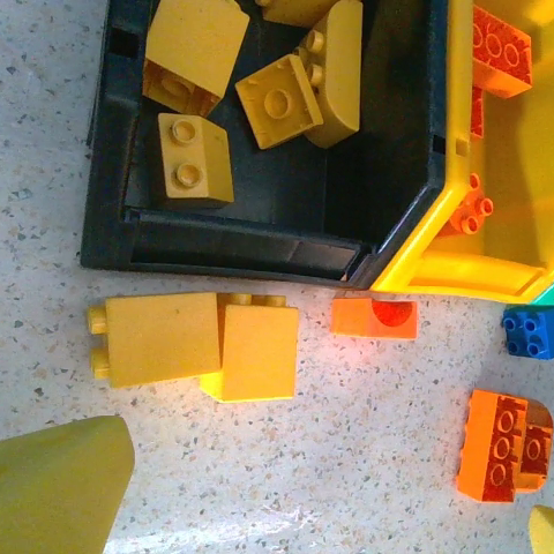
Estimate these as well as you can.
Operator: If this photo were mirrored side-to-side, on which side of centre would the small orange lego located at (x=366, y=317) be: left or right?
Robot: left
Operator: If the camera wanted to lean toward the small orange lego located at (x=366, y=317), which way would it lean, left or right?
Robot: right
